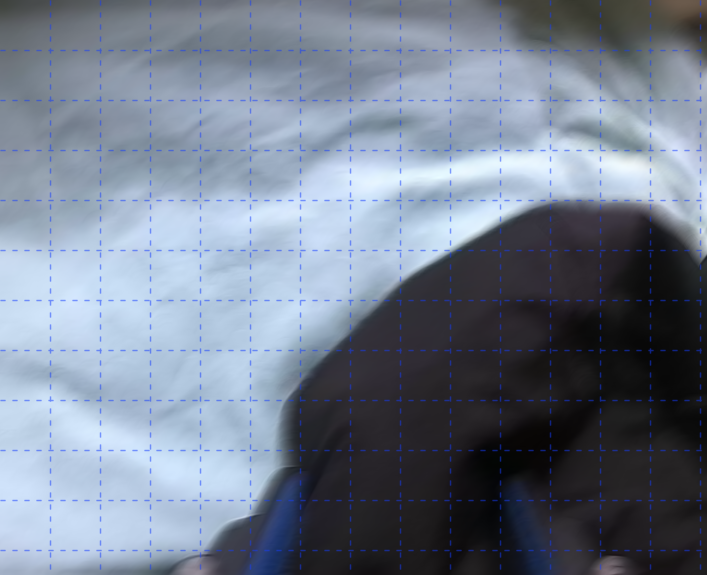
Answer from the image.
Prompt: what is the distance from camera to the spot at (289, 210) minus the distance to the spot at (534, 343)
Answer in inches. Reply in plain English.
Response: Taking the spot at (534, 343) as the reference, the spot at (289, 210) is farther away by 1.7 inches.

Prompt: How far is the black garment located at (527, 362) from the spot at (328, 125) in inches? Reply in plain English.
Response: The spot at (328, 125) lies at a distance from the black garment located at (527, 362) of about 4.6 inches.

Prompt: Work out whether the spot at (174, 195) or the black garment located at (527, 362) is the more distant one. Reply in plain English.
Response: Checking the spot at (174, 195) against the black garment located at (527, 362), the farther from the camera turns out to be the spot at (174, 195).

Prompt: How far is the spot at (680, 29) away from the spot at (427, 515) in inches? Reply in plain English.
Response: The Euclidean distance from the spot at (680, 29) to the spot at (427, 515) measures 25.3 inches.

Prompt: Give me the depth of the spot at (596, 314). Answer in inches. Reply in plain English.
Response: The camera sees the spot at (596, 314) at a depth of 5.0 inches.

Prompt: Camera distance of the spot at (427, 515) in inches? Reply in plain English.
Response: The camera's distance to the spot at (427, 515) comes out to 3.7 inches.

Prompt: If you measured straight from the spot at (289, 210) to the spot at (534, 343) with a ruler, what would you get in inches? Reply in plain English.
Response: The vector from the spot at (289, 210) to the spot at (534, 343) has a length of 3.6 inches.

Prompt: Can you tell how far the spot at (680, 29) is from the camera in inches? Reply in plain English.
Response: Along the camera's viewing axis, the spot at (680, 29) is 16.0 inches out.

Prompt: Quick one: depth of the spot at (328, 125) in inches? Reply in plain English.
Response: In camera coordinates, the spot at (328, 125) has a depth of 6.8 inches.

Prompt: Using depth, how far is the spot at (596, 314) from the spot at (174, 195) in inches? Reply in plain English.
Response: Measured in 3D, the distance from the spot at (596, 314) to the spot at (174, 195) is 5.5 inches.

